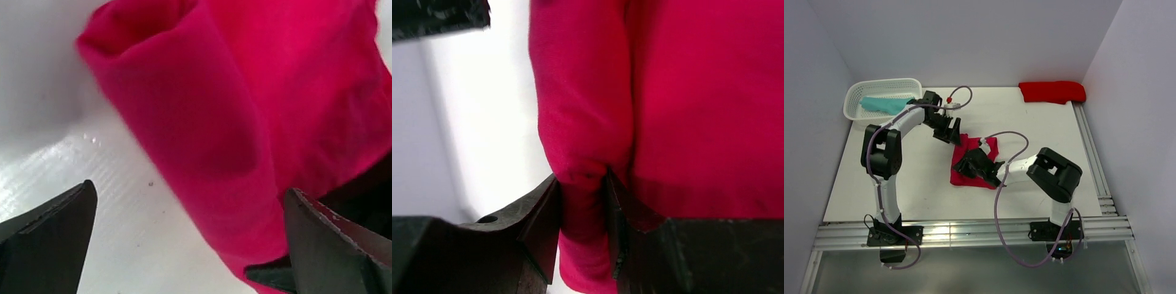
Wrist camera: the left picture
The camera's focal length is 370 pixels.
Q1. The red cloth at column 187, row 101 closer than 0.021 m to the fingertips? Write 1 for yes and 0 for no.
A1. 0

